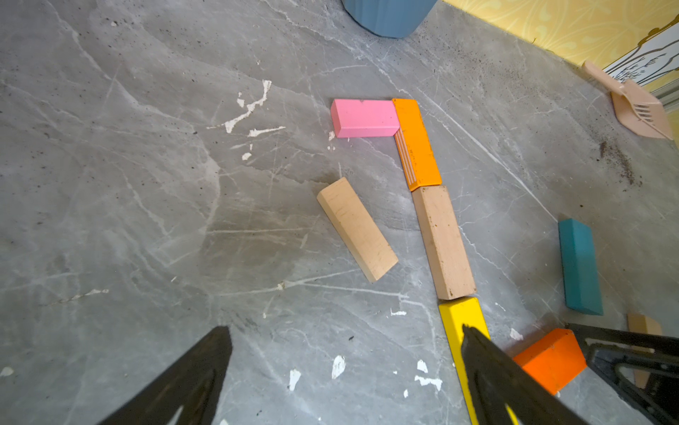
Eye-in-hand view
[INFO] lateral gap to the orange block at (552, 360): Right 17.7 centimeters.
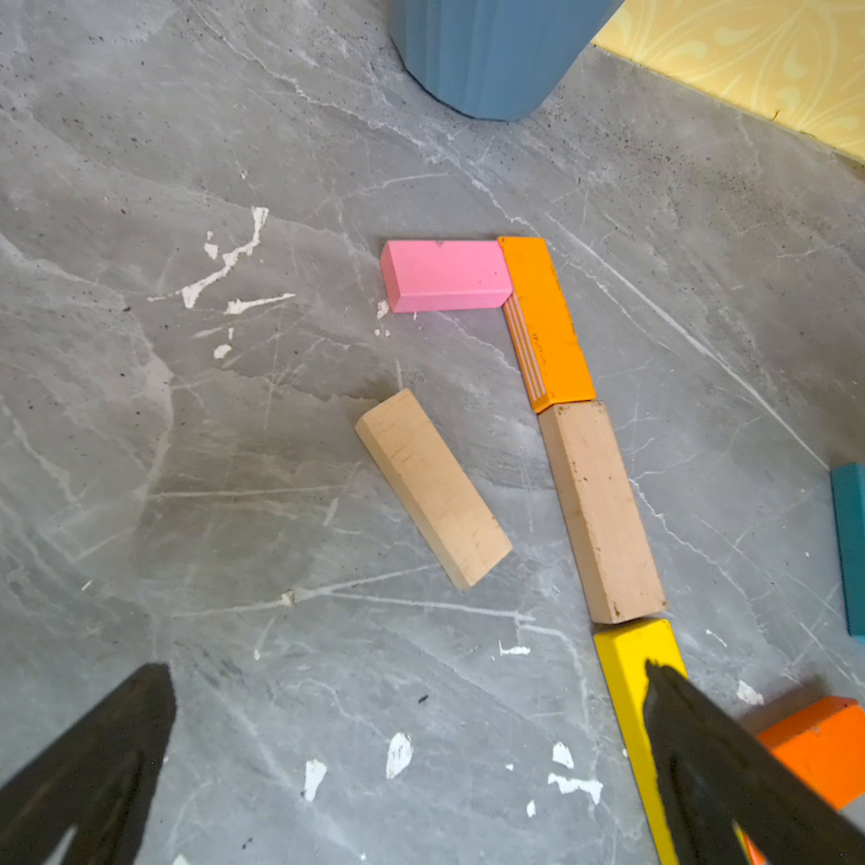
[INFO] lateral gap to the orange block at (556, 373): Right 7.4 centimeters.
